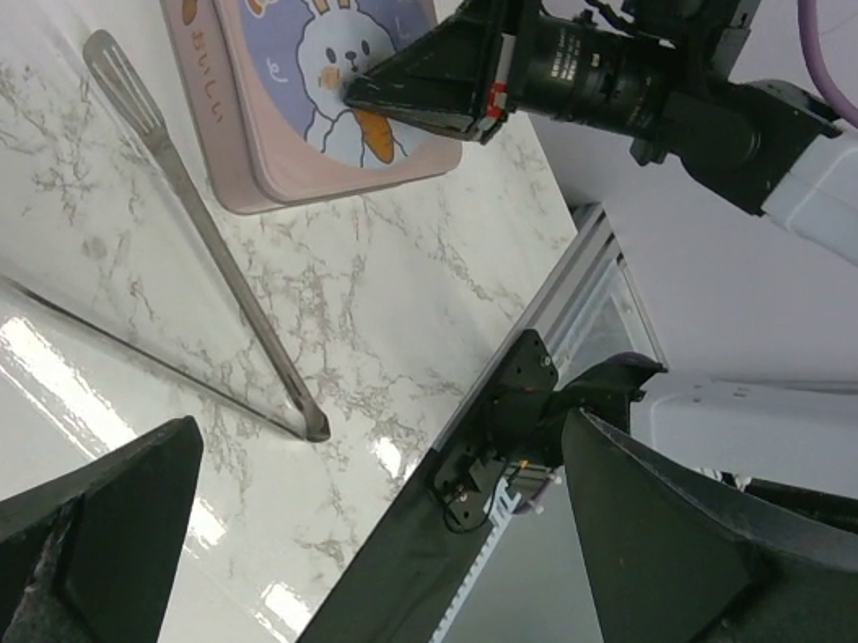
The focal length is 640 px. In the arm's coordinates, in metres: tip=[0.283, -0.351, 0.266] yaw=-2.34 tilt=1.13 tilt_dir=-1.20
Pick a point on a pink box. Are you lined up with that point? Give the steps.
Pink box: pixel (269, 33)
Going straight down, the gripper lands at: (66, 420)
Gap right in the picture ≈ 0.080 m
Gap up in the picture ≈ 0.218 m
Picture right, in the arm's axes = (cos(yaw), sin(yaw)) = (cos(-2.34), sin(-2.34)) = (-0.696, -0.718)
Picture up, in the arm's axes = (-sin(yaw), cos(yaw)) = (0.718, -0.696)
Move = gap right × picture right + gap up × picture up = 0.080 × (-0.696, -0.718) + 0.218 × (0.718, -0.696) = (0.101, -0.209) m
Goal = tip + move = (0.283, -0.351) + (0.101, -0.209) = (0.384, -0.560) m
Length of the move = √(0.101² + (-0.209)²) = 0.232 m
Lined up (within 0.02 m)? 0.232 ≥ 0.02, so no
